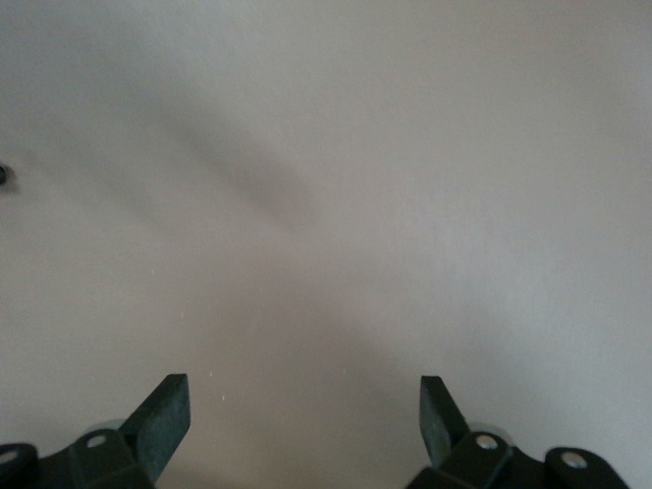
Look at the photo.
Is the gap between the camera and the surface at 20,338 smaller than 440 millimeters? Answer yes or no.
yes

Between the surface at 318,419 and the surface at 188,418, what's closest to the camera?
the surface at 188,418

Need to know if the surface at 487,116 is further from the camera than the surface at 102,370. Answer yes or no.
no

